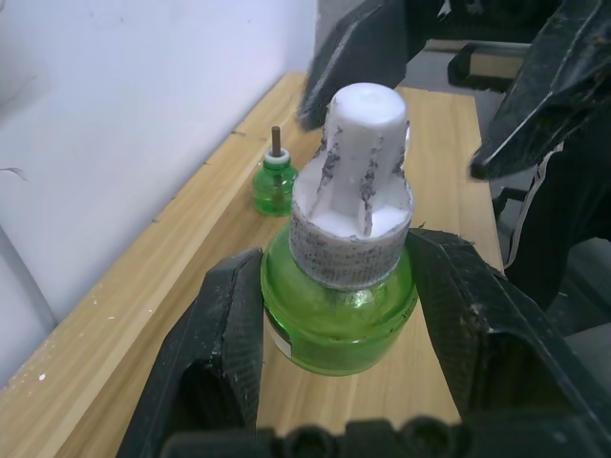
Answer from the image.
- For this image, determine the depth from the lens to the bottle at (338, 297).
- Roughly 3 in
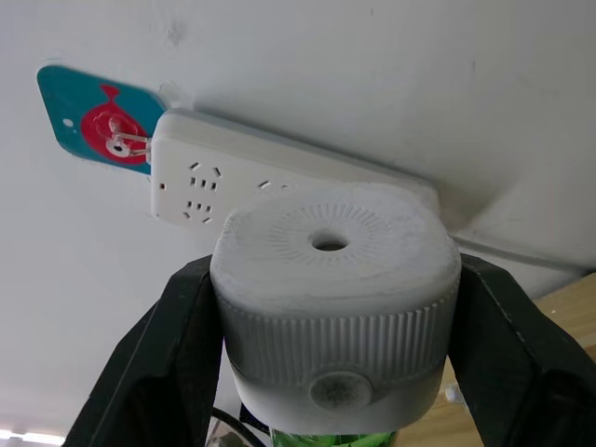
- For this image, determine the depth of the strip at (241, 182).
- Roughly 9 in
